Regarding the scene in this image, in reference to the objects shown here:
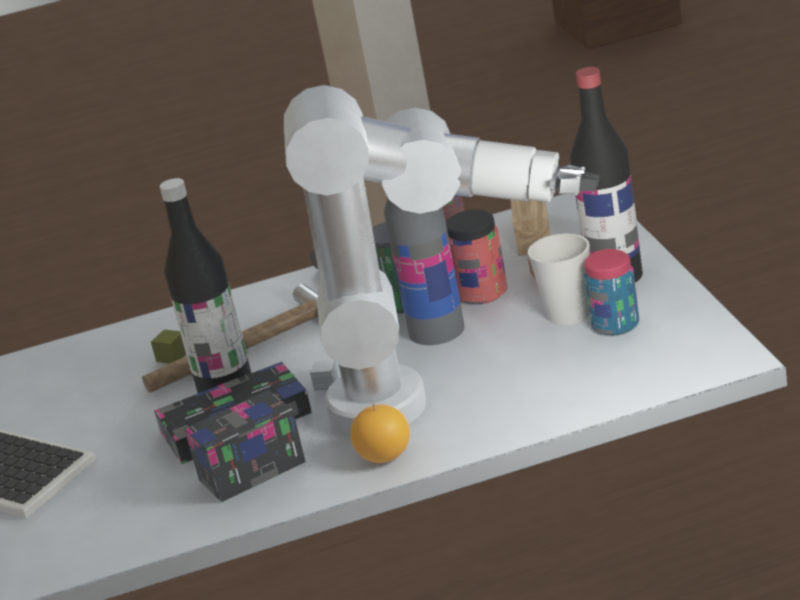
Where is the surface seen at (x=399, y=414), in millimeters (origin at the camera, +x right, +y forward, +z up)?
(-1, 2060, -136)

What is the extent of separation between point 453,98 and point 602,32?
0.514 m

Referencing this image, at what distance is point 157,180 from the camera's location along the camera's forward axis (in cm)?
492.2

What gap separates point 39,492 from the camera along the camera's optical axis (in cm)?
212.7

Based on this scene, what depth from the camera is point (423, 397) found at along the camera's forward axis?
2155mm

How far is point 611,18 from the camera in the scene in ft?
17.002

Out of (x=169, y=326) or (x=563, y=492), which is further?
(x=563, y=492)

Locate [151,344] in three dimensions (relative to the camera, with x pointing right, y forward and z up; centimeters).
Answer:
(-34.0, 237.7, -6.1)

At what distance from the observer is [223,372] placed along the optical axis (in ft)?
7.357

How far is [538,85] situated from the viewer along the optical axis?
5035 millimetres

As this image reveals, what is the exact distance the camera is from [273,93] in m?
5.356

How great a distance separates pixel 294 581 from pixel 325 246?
1286mm

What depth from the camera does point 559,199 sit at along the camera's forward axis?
261.0 centimetres

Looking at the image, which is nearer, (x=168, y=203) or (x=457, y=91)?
(x=168, y=203)

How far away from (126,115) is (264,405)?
11.377ft

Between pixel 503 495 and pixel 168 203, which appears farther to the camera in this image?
pixel 503 495

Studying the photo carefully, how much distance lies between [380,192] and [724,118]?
4.139 ft
